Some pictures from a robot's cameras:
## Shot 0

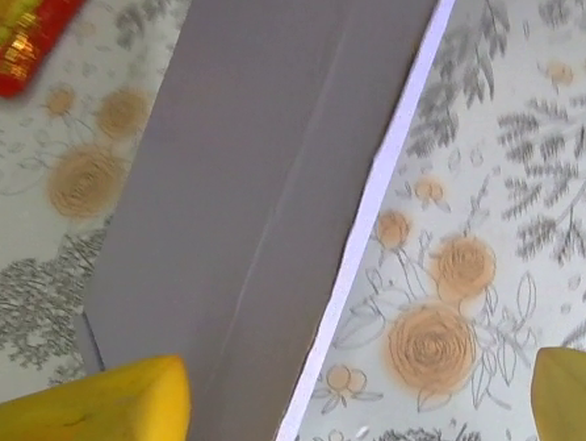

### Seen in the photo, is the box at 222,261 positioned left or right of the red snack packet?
Right.

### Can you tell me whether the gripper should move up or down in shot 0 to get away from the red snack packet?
Down.

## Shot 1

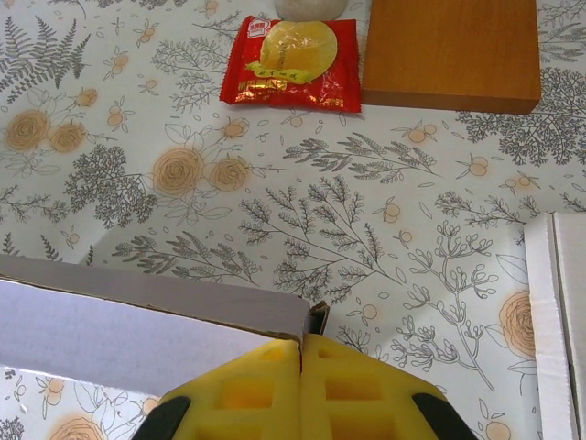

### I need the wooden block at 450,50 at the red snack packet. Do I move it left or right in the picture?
Left.

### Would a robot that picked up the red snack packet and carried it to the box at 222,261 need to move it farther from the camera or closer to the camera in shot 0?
Closer.

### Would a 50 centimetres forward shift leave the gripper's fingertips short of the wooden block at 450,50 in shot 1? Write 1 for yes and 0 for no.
0

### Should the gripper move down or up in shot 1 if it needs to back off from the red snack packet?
Down.

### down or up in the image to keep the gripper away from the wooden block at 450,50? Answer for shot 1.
Down.

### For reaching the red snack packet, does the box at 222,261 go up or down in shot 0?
Up.

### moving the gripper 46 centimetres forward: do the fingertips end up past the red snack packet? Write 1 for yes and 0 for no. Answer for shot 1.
1

